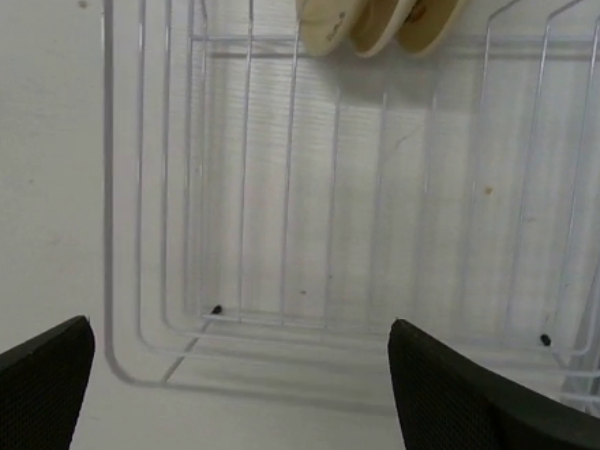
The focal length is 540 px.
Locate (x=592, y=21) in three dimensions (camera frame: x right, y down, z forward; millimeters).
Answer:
(183, -127, 357)

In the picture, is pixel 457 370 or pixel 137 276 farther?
pixel 137 276

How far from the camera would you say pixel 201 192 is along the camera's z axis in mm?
398

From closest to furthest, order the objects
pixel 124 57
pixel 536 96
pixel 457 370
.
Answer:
pixel 457 370, pixel 536 96, pixel 124 57

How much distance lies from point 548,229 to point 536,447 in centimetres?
32.9

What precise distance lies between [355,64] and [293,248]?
13.4cm

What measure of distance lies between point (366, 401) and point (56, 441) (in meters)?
0.312

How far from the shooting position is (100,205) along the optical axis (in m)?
0.409

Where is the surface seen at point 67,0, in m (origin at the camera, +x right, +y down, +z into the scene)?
(-0.173, -0.167, 0.399)

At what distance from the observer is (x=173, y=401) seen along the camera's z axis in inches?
16.39

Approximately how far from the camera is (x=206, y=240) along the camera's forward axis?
0.401 metres

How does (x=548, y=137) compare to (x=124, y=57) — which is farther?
(x=124, y=57)

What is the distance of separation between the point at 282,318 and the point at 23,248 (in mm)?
220

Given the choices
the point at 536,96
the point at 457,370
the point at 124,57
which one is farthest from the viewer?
the point at 124,57

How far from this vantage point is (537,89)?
36.2 cm

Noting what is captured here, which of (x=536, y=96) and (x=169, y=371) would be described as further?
(x=169, y=371)

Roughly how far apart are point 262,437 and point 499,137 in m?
0.280

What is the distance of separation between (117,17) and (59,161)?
11.7cm

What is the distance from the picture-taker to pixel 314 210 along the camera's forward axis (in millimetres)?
388

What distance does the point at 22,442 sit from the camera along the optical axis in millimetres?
97

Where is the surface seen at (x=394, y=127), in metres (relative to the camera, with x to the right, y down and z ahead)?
(0.064, -0.066, 0.376)

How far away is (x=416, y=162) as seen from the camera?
37.6 cm

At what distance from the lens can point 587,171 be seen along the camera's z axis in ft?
1.193
